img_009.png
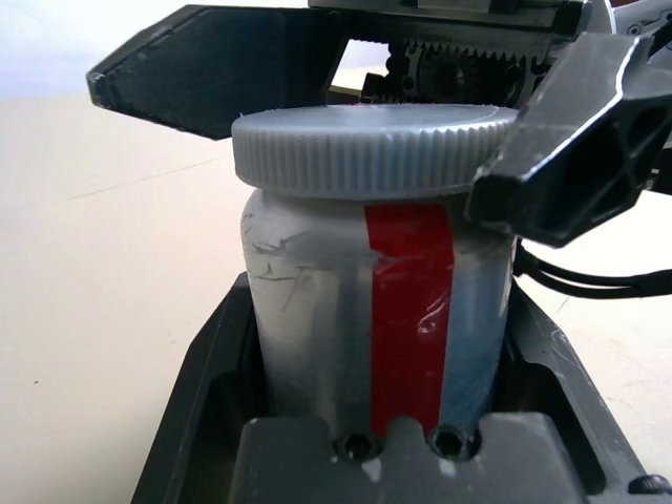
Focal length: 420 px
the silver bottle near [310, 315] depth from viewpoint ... 7.5 cm
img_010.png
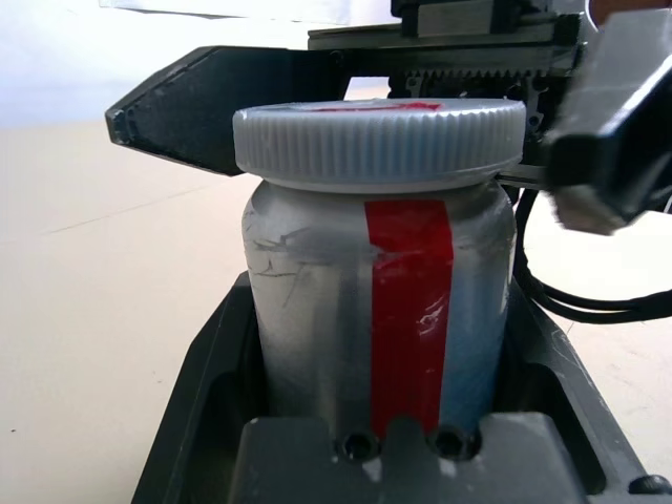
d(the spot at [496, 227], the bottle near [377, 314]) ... 2.7 cm
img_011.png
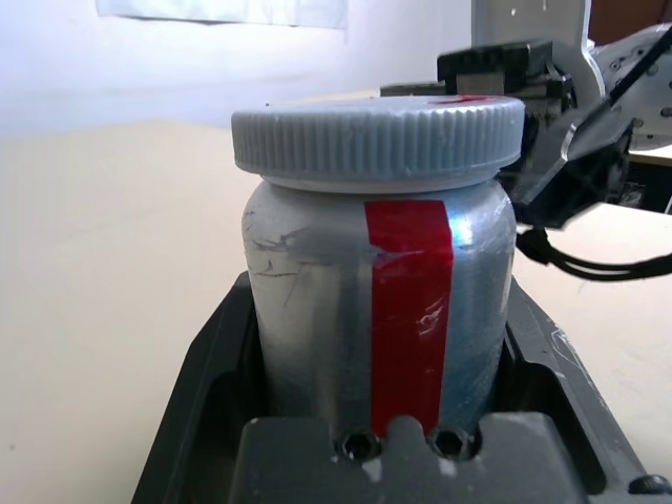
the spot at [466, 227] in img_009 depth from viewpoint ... 7.0 cm
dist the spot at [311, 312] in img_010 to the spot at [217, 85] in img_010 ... 7.0 cm
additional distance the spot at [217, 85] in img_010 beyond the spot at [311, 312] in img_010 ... 3.3 cm
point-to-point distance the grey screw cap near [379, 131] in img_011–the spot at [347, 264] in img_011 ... 2.1 cm
